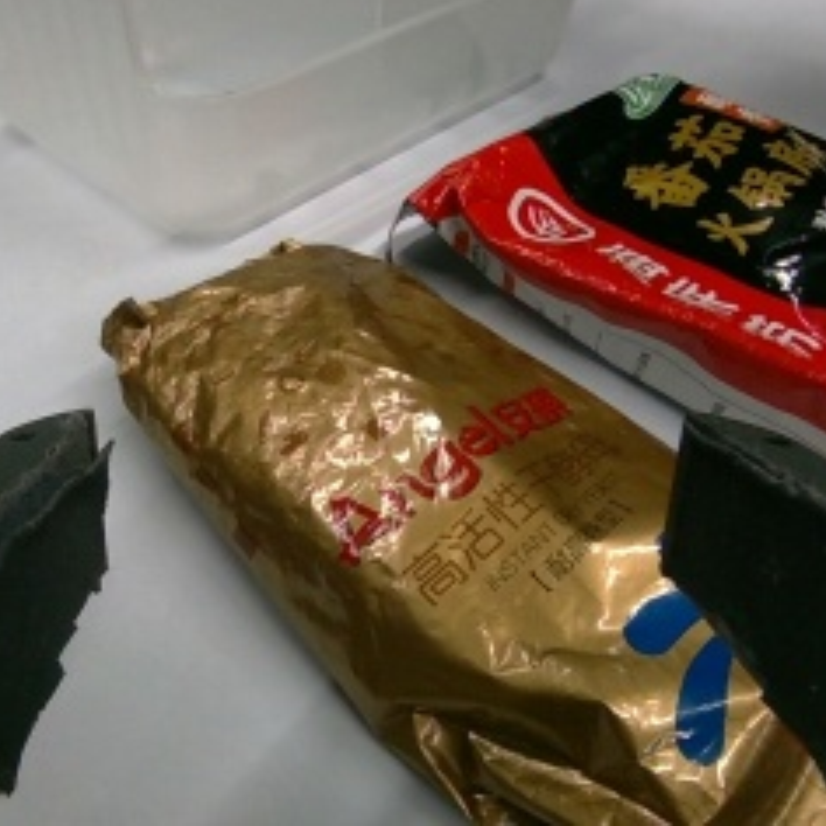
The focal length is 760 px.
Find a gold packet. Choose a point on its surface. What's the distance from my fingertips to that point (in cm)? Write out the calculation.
Where the fingertips would meet: pixel (383, 457), depth ≈ 11.4 cm
Gold packet: pixel (435, 495), depth ≈ 14.6 cm
Forward = object depth − fingertip depth = 14.6 − 11.4 = 3.2 cm
Right of the fingertips ≈ 1.3 cm
Down from the fingertips ≈ 1.0 cm
Total distance = √(forward² + right² + down²) = √(3.2² + 1.3² + 1.0²) = 3.6 cm
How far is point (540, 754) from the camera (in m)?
0.126
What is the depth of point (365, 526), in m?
0.144
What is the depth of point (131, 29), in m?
0.190
